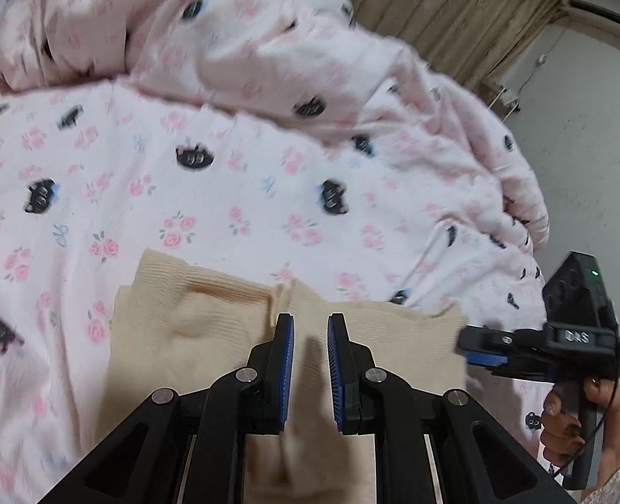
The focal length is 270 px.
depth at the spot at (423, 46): 133 cm
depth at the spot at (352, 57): 22 cm
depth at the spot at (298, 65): 20 cm
